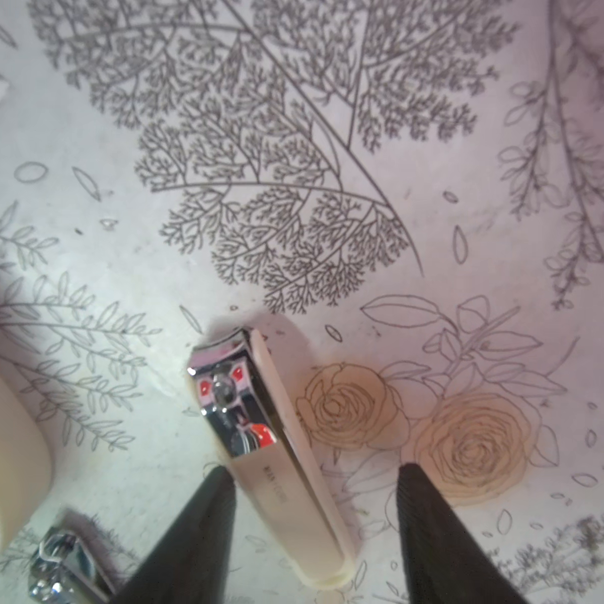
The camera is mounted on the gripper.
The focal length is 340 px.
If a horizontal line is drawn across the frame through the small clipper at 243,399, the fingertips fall below it.
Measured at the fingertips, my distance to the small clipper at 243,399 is 3.5 centimetres.
